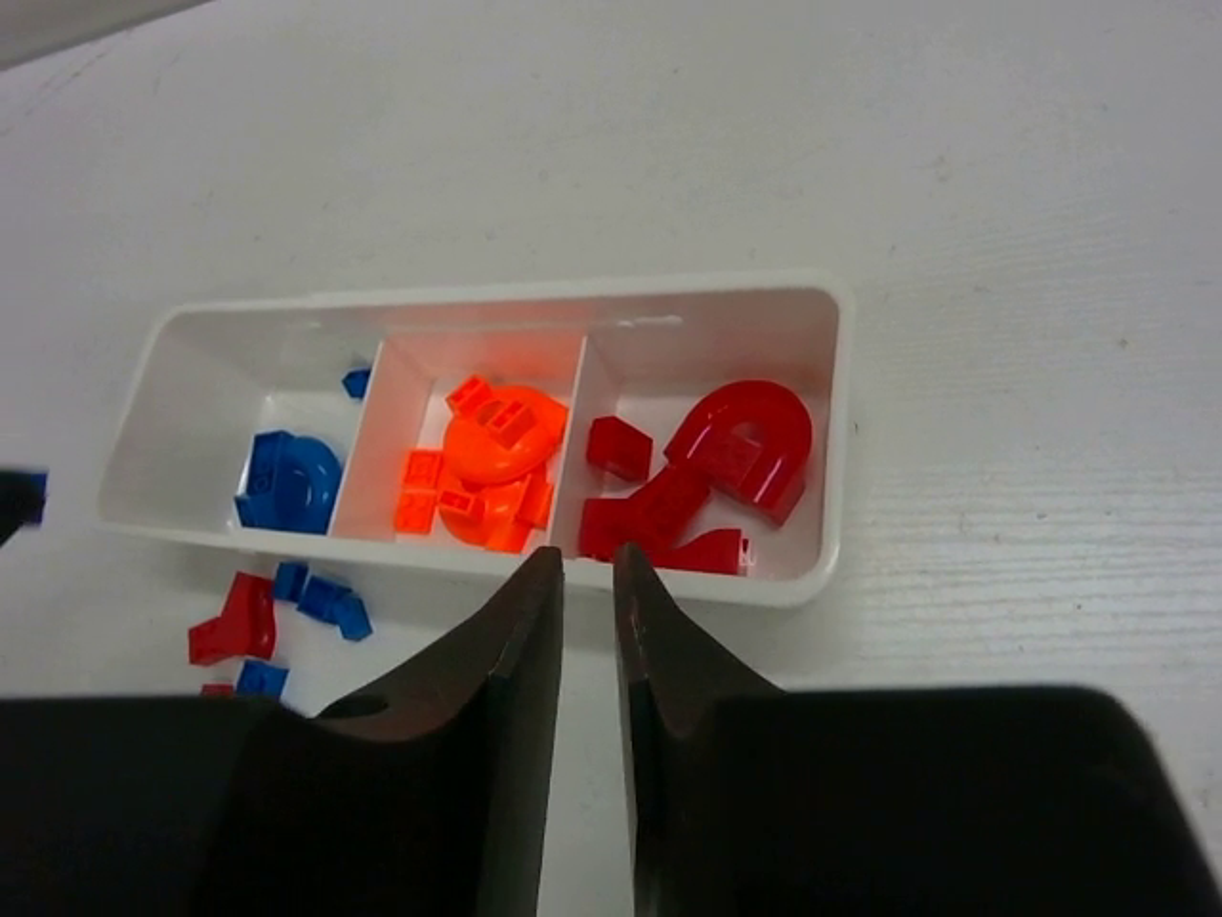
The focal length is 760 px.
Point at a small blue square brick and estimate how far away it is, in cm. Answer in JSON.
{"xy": [260, 679], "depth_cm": 29.7}
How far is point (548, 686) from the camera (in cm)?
11.8
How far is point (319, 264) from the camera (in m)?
0.382
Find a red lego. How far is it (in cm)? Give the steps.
Position in the image: (617, 447)
Opposite edges: (609, 473), (631, 424)
Apparent size = sqrt((631 - 609)**2 + (473 - 424)**2) = 54 px
True size ~ 1.9 cm
Distance from the camera = focal length * true size / apparent size = 760 * 1.9 / 54 = 26.7 cm
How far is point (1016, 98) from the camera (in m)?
0.284
